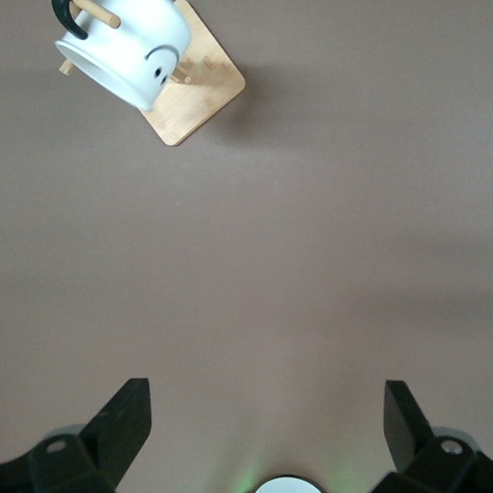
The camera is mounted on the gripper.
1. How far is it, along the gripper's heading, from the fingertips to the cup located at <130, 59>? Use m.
About 0.19 meters, forward only.
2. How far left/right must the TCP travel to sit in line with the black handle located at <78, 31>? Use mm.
Just about 164 millimeters left.
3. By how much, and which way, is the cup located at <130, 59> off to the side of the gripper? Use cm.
About 13 centimeters left.
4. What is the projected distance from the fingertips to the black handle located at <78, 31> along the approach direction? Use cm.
About 18 centimeters.
